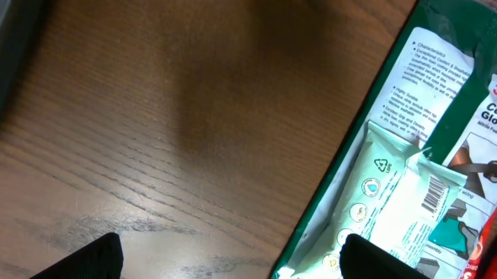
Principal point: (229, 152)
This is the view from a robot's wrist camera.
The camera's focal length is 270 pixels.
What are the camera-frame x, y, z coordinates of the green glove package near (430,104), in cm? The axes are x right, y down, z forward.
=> (14.7, -3.5, 19.8)
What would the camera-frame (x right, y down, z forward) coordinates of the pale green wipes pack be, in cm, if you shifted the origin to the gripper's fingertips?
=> (11.7, -0.6, 8.9)
